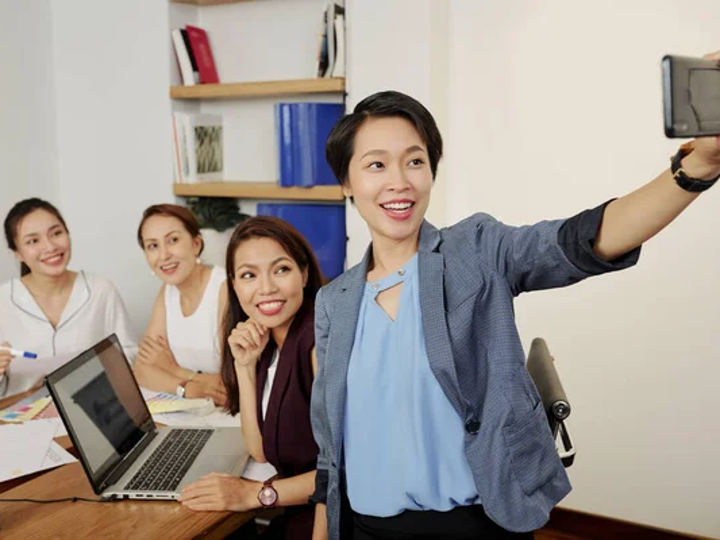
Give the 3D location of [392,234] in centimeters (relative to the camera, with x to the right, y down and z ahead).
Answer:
(6, -7, 146)

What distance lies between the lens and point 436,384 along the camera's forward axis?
4.52 feet

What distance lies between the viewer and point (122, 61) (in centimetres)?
386

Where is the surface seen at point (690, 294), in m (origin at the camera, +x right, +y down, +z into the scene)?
(1.21, 0.09, 2.92)

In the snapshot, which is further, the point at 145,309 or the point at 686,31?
the point at 145,309

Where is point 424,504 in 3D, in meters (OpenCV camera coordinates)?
(0.11, 0.41, 1.40)

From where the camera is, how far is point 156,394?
8.22 ft

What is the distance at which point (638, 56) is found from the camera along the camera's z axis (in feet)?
9.59

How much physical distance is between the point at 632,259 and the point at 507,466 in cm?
40

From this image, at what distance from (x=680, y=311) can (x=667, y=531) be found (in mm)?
868

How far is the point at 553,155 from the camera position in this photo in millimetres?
3105

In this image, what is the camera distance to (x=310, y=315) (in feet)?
6.59

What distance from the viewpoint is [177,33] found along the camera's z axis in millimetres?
3740

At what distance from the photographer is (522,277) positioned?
136cm

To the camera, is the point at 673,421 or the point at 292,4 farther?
the point at 292,4

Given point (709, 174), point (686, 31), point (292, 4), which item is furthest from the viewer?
point (292, 4)

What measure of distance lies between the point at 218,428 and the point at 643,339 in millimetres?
1698

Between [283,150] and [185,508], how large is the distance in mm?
2009

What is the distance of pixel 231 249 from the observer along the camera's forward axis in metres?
2.06

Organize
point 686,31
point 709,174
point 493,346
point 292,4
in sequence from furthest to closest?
point 292,4 → point 686,31 → point 493,346 → point 709,174

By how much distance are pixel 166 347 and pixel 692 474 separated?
2.02 meters

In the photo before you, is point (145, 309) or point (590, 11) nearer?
point (590, 11)

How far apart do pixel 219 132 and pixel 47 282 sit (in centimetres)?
135
